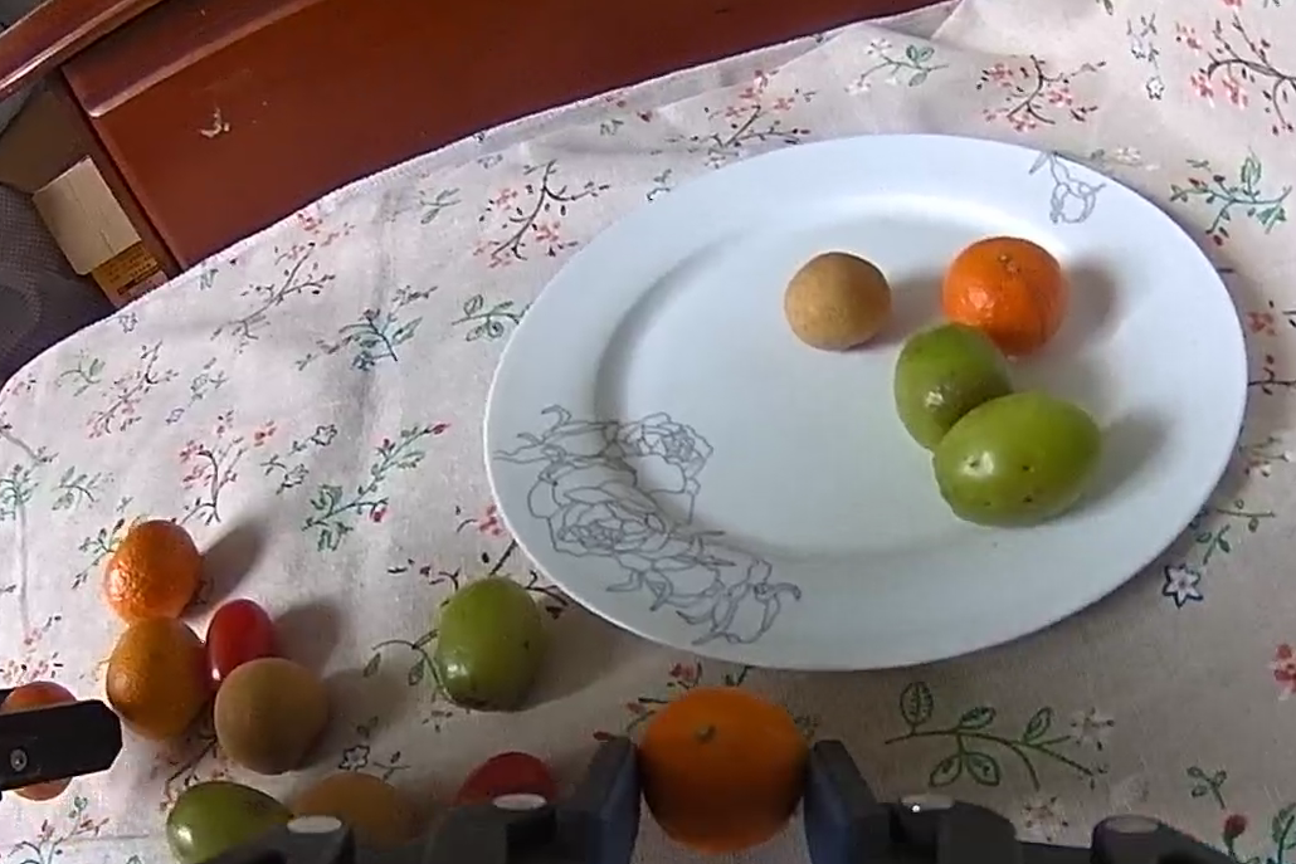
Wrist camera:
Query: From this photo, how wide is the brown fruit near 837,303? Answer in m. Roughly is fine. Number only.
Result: 0.03
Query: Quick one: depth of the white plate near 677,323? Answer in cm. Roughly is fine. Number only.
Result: 28
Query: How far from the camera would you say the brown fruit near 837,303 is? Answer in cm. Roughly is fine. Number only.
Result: 24
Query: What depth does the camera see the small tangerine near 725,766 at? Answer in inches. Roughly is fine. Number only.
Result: 5
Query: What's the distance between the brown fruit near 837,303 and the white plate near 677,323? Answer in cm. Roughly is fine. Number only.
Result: 6
